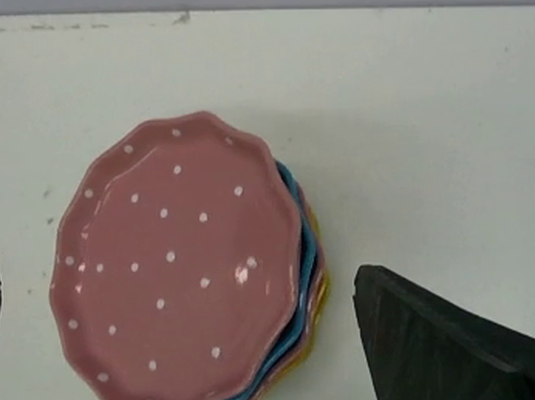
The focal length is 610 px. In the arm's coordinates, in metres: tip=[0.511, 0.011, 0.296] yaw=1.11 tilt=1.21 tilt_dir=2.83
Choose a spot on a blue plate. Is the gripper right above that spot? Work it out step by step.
Blue plate: at (293, 329)
Going straight down, the gripper lands at: (333, 356)
Gap right in the image ≈ -0.012 m
Gap up in the image ≈ 0.011 m
Image right, in the arm's axes = (cos(yaw), sin(yaw)) = (cos(1.11), sin(1.11)) = (0.445, 0.896)
Image up, in the arm's axes = (-sin(yaw), cos(yaw)) = (-0.896, 0.445)
Move = gap right × image right + gap up × image up = -0.012 × (0.445, 0.896) + 0.011 × (-0.896, 0.445) = (-0.015, -0.006) m
New position = tip + move = (0.511, 0.011) + (-0.015, -0.006) = (0.496, 0.005) m
Length of the move = √((-0.015)² + (-0.006)²) = 0.016 m
Lined up (within 0.02 m)? 0.016 < 0.02, so yes
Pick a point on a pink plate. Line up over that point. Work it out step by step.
Pink plate: at (177, 278)
Going straight down, the gripper lands at: (333, 356)
Gap right in the image ≈ -0.085 m
Gap up in the image ≈ 0.047 m
Image right, in the arm's axes = (cos(yaw), sin(yaw)) = (cos(1.11), sin(1.11)) = (0.445, 0.896)
Image up, in the arm's axes = (-sin(yaw), cos(yaw)) = (-0.896, 0.445)
Move = gap right × image right + gap up × image up = -0.085 × (0.445, 0.896) + 0.047 × (-0.896, 0.445) = (-0.080, -0.055) m
New position = tip + move = (0.511, 0.011) + (-0.080, -0.055) = (0.431, -0.044) m
Length of the move = √((-0.080)² + (-0.055)²) = 0.097 m
Already lined up (within 0.02 m)? 0.097 ≥ 0.02, so no
